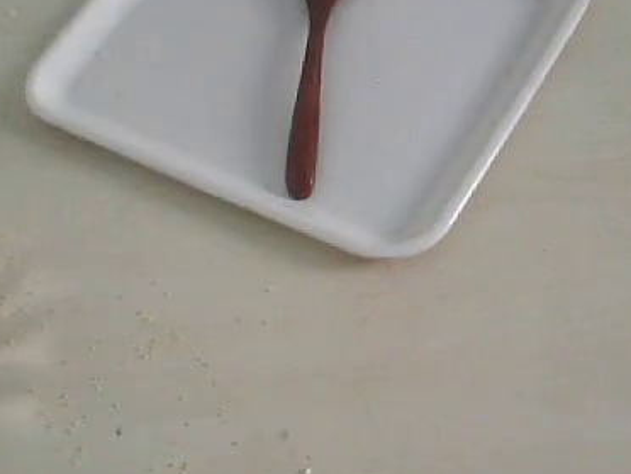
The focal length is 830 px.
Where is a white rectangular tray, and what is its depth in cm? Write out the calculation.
Position in the image: (173, 72)
Endpoints: (31, 105), (526, 105)
Size in the image = 526 - 31 = 495 px
Real size ≈ 26.5 cm
Depth = focal length × real size / size in the image = 830 × 26.5 / 495 = 44.4 cm
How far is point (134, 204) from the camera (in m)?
0.428
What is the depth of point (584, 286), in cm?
35.3
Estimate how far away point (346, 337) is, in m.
0.368
